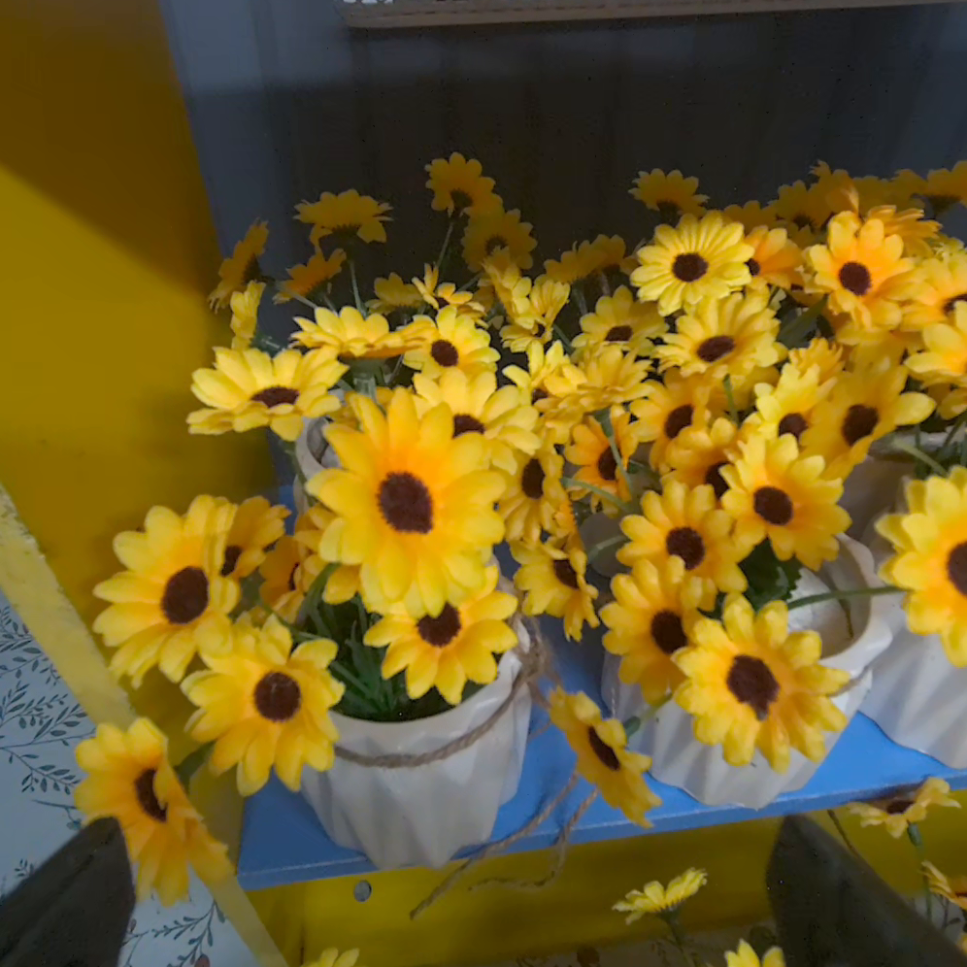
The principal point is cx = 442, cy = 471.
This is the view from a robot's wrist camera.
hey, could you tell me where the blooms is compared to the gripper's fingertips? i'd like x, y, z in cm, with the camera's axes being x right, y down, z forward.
(-0.7, -4.6, 2.3)

